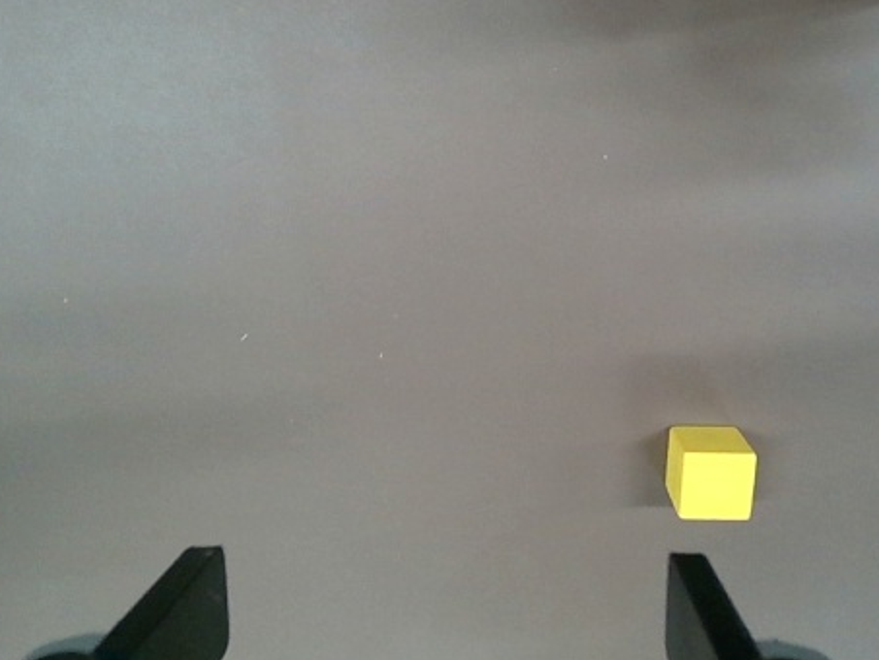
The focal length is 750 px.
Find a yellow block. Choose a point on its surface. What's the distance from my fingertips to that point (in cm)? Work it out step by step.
Where the fingertips would meet: at (454, 571), depth ≈ 16.4 cm
Yellow block: at (713, 461), depth ≈ 49.9 cm
Forward = object depth − fingertip depth = 49.9 − 16.4 = 33.5 cm
Right of the fingertips ≈ 15.0 cm
Down from the fingertips ≈ 4.9 cm
Distance = √(forward² + right² + down²) = √(33.5² + 15.0² + 4.9²) = 37.0 cm
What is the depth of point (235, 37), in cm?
49.4
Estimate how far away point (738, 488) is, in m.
0.500
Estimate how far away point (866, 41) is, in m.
0.487
